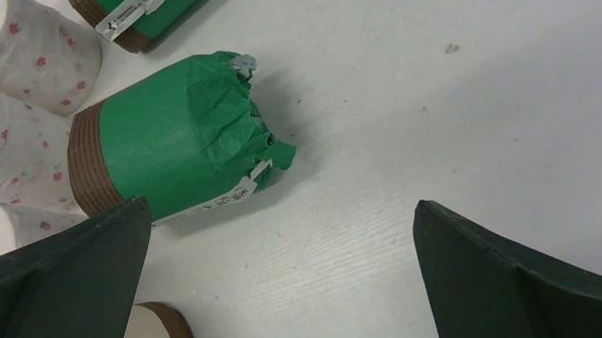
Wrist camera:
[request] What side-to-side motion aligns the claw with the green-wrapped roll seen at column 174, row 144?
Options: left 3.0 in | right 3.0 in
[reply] left 3.0 in
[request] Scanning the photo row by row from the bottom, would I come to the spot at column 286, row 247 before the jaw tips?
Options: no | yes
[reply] yes
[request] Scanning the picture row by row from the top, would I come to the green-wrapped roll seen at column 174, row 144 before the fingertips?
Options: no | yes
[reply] yes
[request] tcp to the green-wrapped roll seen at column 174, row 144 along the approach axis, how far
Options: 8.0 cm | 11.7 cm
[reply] 11.7 cm
